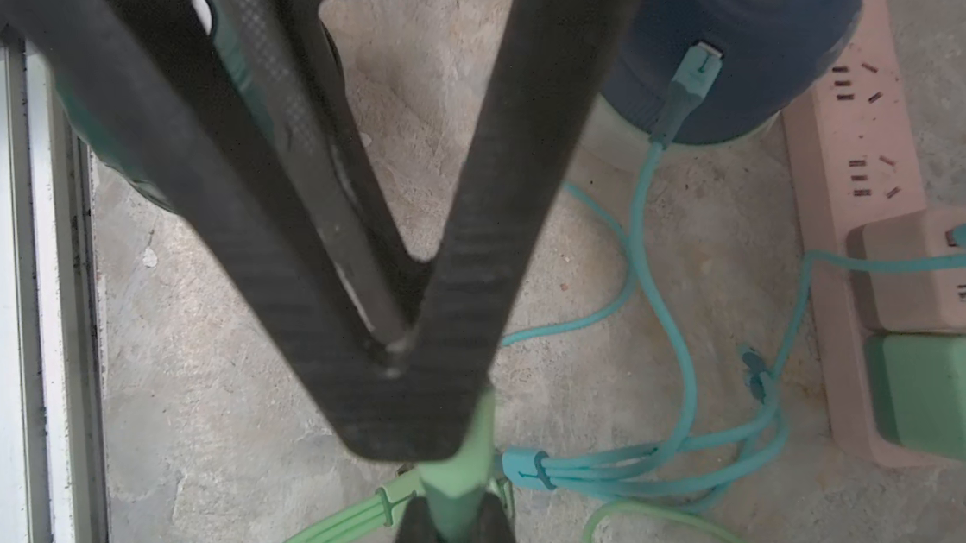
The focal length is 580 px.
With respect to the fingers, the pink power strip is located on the right.
